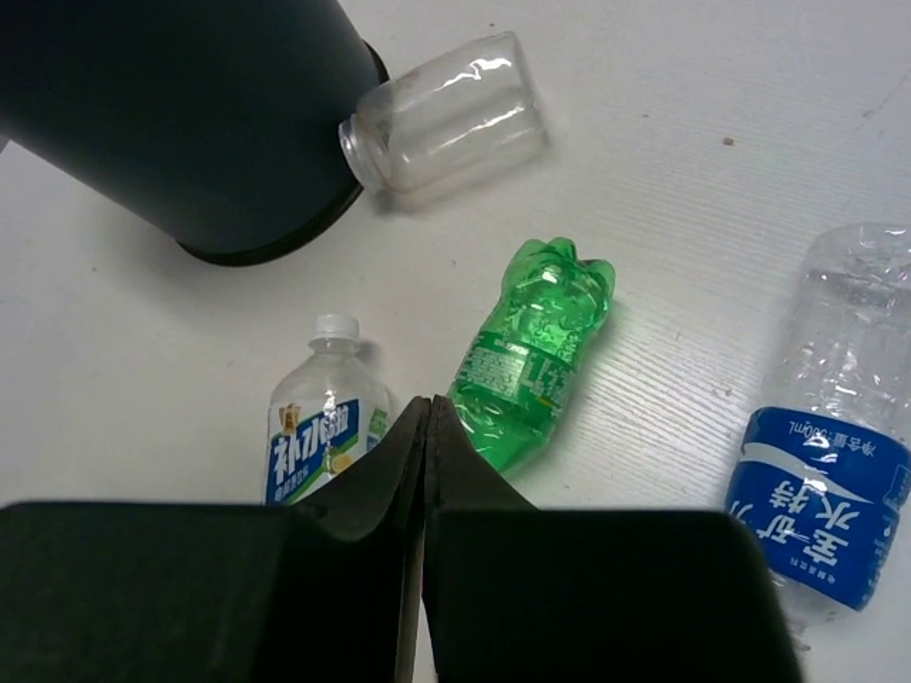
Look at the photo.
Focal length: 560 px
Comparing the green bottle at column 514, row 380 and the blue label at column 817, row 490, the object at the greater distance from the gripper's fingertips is the blue label.
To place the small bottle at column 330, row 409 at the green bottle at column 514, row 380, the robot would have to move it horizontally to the right in the image.
